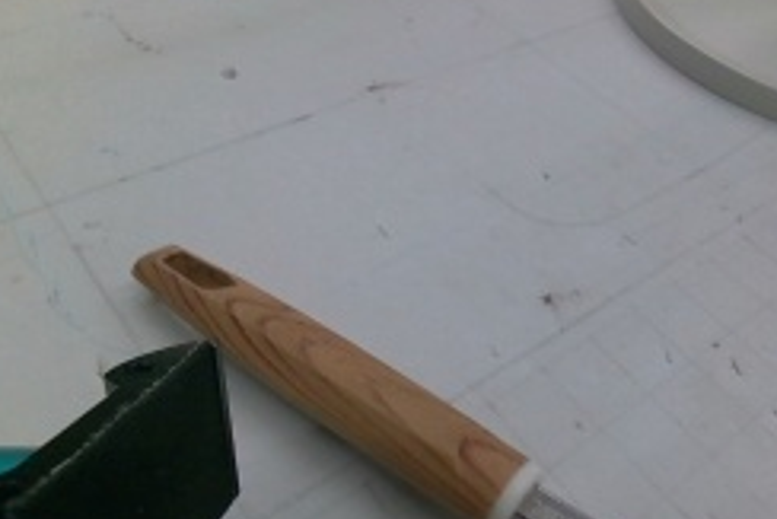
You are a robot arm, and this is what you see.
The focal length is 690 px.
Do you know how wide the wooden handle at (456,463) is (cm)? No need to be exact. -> I'd estimate 2 cm.
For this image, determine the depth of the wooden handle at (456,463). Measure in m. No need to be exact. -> It's roughly 0.15 m from the lens.
